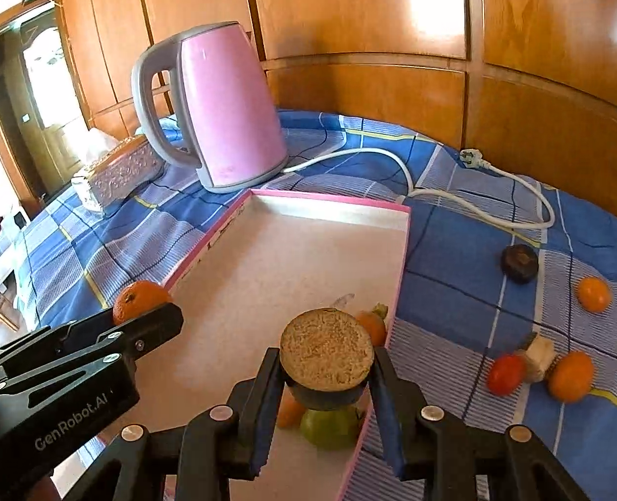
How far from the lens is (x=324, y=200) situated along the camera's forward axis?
0.315 meters

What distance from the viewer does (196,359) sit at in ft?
0.704

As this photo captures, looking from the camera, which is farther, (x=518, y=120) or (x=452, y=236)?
(x=518, y=120)

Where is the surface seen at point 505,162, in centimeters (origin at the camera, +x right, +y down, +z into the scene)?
(29.4, -14.1, 37.3)

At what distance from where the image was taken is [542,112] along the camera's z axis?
29.3 centimetres

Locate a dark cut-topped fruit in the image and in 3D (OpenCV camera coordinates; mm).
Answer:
[327,350], at (6, 34, 99)

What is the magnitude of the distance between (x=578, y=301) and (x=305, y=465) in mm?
280

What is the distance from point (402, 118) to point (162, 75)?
0.655 meters

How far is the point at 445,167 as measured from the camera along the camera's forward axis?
0.376 metres

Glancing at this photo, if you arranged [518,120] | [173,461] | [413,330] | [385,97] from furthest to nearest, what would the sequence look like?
[385,97], [518,120], [413,330], [173,461]

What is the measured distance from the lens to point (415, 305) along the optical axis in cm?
23.2

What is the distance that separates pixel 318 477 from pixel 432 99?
0.474 metres

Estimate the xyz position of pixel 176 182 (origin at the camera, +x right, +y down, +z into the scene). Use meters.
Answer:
(-0.234, -0.124, 0.494)

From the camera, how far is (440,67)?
0.352m

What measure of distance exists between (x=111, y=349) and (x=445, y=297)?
237 mm

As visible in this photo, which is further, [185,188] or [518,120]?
[185,188]

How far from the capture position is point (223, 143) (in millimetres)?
371

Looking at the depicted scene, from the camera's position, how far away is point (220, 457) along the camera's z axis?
0.059 meters
